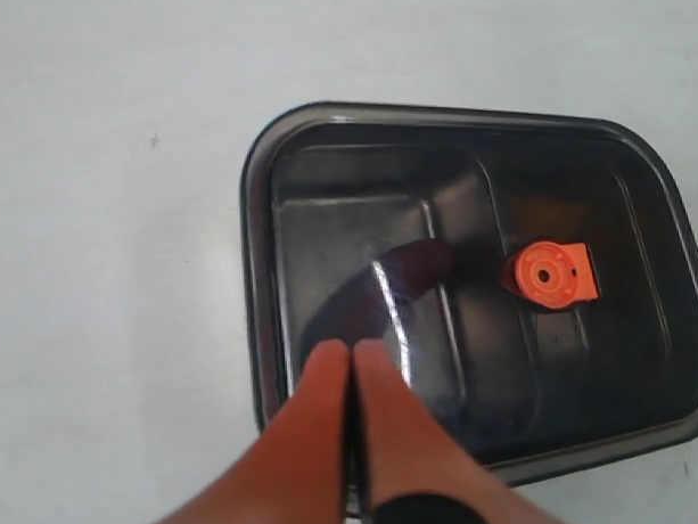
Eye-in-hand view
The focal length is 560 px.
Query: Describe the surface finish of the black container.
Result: Smooth and glossy
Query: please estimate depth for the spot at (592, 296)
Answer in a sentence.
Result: The depth is 26.3 cm.
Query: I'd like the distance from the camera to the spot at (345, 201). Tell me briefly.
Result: Close to 30.0 cm.
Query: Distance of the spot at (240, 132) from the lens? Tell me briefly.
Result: Around 29.2 cm.
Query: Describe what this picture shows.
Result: A gripper with orange-red fingers is above a black rectangular tray on a pale surface, with a dark purple, eggplant-like object and a small orange piece with a round, holed top in the tray.
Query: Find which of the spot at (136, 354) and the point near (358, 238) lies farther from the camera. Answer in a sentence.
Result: The point near (358, 238) is further away.
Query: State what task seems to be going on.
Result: A gripper seems to be picking up or placing objects in a black tray.
